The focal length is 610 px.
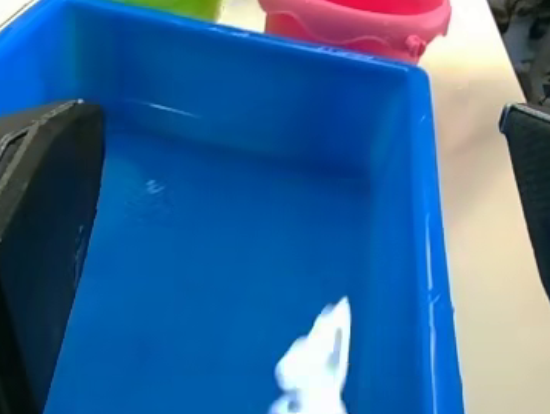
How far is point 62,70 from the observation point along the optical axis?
0.296 m

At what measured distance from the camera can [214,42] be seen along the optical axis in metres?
0.288

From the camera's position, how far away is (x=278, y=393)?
0.686 feet

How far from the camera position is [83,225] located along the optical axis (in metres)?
0.087

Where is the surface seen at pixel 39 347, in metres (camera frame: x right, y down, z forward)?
(-0.027, 0.016, 0.071)

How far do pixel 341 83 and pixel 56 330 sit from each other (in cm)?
23.4

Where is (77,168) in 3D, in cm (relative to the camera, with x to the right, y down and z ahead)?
(-2.7, -0.5, 8.2)

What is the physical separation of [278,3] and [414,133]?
0.119 metres

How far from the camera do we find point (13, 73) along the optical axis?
25.5cm

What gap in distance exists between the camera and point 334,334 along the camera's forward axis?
9.05 inches

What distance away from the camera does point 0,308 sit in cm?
6.1

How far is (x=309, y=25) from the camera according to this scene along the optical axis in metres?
0.308

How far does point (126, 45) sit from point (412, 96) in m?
0.142

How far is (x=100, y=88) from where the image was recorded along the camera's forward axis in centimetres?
30.9

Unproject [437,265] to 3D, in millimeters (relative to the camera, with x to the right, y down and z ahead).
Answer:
(48, 17, 181)
